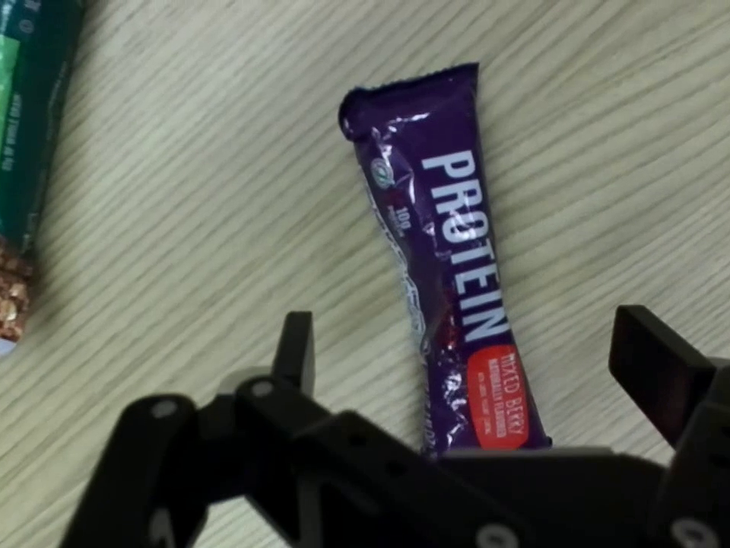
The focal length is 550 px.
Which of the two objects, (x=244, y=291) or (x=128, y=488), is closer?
(x=128, y=488)

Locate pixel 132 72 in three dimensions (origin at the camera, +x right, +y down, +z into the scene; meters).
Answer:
(-0.077, -0.067, 0.183)

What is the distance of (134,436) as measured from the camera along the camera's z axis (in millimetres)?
98

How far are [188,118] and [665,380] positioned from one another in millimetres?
161

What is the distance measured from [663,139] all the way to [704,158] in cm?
1.5

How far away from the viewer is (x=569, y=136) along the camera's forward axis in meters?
0.185

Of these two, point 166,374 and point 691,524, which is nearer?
point 691,524

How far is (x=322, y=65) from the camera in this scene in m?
0.182

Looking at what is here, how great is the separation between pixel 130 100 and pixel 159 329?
7.9 cm

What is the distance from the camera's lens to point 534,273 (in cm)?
19.2

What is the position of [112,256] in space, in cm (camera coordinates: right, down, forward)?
(-8.9, -0.6, 19.4)

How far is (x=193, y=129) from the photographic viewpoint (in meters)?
0.186

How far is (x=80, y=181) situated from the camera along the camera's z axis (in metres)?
0.190

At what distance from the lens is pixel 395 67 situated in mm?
182

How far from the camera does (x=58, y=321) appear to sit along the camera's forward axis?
19.8 cm

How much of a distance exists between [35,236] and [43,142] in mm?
35

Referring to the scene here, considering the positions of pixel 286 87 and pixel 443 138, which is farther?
pixel 286 87
